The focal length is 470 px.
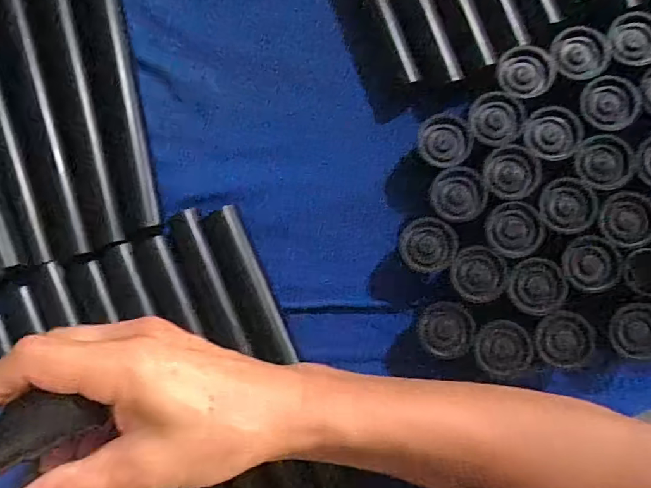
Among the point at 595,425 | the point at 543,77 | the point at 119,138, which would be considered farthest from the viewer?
the point at 119,138

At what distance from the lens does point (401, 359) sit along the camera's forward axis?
1.001ft

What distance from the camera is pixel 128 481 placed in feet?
0.659

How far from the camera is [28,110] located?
33.5cm

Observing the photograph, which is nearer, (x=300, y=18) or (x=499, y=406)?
(x=499, y=406)

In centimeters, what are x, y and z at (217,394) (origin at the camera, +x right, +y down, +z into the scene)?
(-5.1, 7.0, 21.8)

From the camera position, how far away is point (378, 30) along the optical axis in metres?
0.335

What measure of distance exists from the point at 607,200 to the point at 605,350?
3.61 inches

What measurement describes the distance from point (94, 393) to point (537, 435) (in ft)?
0.774

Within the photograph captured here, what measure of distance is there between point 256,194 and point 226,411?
179 mm

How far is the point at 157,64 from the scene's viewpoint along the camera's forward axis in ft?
1.158

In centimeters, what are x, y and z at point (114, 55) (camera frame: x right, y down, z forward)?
(-15.1, -13.5, 33.3)

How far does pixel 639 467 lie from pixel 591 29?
26.0 centimetres

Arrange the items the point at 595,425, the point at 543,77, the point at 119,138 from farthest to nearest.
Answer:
1. the point at 119,138
2. the point at 543,77
3. the point at 595,425

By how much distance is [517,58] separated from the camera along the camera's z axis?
308mm

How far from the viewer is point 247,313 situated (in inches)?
12.34

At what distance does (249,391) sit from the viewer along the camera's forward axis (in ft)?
0.741

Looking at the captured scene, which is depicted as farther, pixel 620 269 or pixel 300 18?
pixel 300 18

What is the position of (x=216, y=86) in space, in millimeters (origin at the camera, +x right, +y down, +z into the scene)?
(-85, -122, 361)

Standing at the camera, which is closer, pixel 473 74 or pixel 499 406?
pixel 499 406

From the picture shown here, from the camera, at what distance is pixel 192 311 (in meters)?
0.319

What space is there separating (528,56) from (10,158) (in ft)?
1.183

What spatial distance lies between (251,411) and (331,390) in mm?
44
